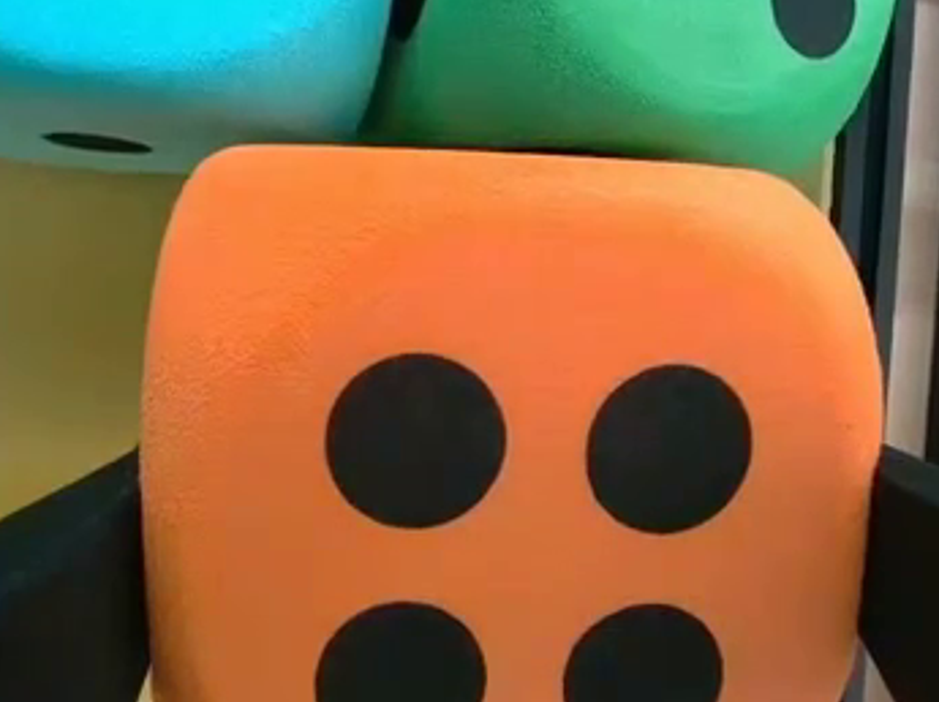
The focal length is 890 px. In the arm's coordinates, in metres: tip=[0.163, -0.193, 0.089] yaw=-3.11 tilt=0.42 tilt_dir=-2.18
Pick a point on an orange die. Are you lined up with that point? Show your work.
Orange die: pixel (510, 485)
Where the gripper would land: (525, 489)
Gap right in the image: about -0.009 m
Gap up in the image: about 0.004 m
Image right, in the arm's axes = (cos(yaw), sin(yaw)) = (cos(-3.11), sin(-3.11)) = (-1.000, -0.032)
Image up, in the arm's axes = (-sin(yaw), cos(yaw)) = (0.032, -1.000)
Move = gap right * image right + gap up * image up = -0.009 * (-1.000, -0.032) + 0.004 * (0.032, -1.000) = (0.009, -0.004) m
New position = tip + move = (0.163, -0.193) + (0.009, -0.004) = (0.172, -0.197) m
Distance to move = sqrt(0.009^2 + (-0.004)^2) = 0.010 m
Lined up (within 0.02 m)? 0.010 < 0.02, so yes
